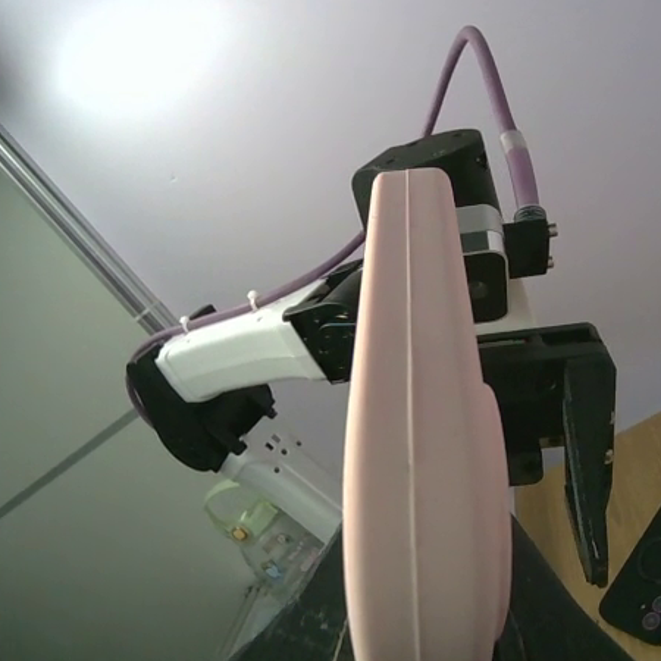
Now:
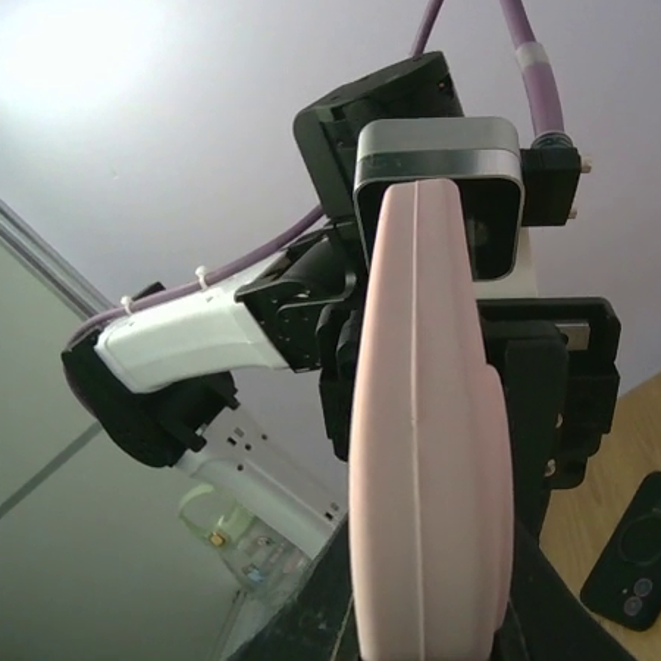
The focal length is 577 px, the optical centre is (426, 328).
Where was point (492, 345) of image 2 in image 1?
moved
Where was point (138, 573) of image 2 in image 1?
[156, 562]
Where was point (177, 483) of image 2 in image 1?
[207, 478]
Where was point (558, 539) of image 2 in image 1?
[576, 555]
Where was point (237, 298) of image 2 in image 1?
moved
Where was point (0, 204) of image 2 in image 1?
[65, 200]
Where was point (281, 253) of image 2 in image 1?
moved
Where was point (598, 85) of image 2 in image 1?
[641, 126]
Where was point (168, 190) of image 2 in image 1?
[224, 196]
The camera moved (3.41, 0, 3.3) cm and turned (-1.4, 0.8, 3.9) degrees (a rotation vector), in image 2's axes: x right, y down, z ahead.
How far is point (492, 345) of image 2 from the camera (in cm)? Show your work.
Match in image 1: it moved, so can't triangulate
Depth ≈ 17.3 cm
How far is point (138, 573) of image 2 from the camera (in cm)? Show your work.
Match in image 1: (156, 562)
Lens distortion: small
Corrected for the turn = (156, 562) rotated by (1.4, -0.8, -3.9) degrees = (165, 565)
Disparity in x = 165 - 138 = 27 px
Pixels from centre = 165 - 426 = -261 px
Depth = (focal length * move right - pixels from centre * move ahead) / disparity = (577 * 3.41 - (-261) * 3.3) / 27 = (1967.57 - (-861.3)) / 27 = 2828.87 / 27 = 104.8 cm
